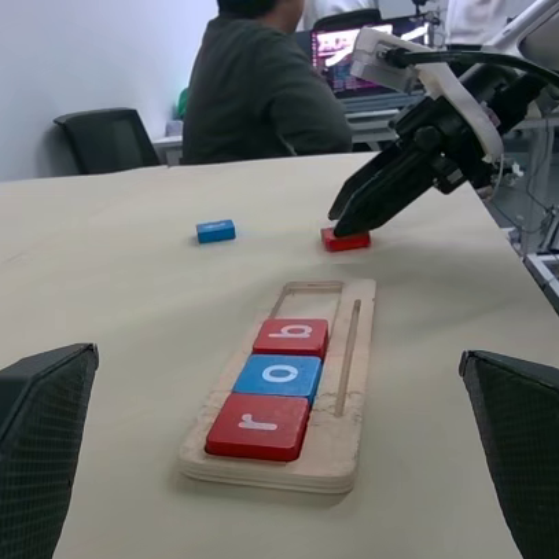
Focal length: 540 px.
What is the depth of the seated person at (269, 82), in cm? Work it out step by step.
Actual span ~ 25.2 cm
Edge pixels: (188, 82), (326, 82)
Span in pixels = 326 - 188 = 138 px
Depth = focal length * actual span / span in pixels = 540 * 25.2 / 138 = 98.6 cm
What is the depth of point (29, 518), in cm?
7.0
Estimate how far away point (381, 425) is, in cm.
20.7
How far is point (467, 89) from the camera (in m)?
0.311
